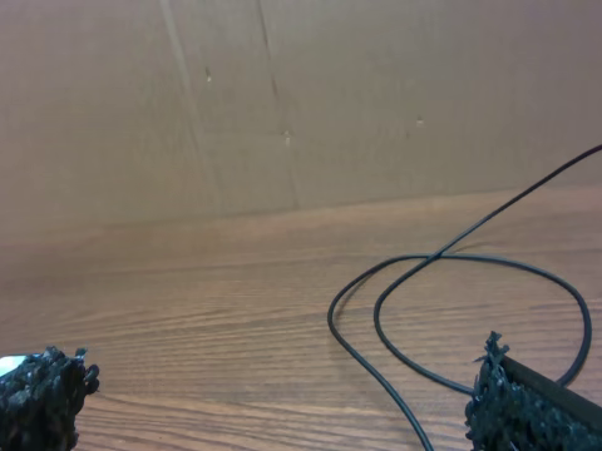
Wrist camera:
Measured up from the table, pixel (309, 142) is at 10 cm.
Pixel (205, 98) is 19 cm above the table.
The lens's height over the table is 26 cm.
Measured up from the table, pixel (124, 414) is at 0 cm.
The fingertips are 19 cm off the table.
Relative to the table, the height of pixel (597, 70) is 14 cm.
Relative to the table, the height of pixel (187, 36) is 28 cm.
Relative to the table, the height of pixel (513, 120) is 10 cm.
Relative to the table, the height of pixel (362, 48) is 22 cm.
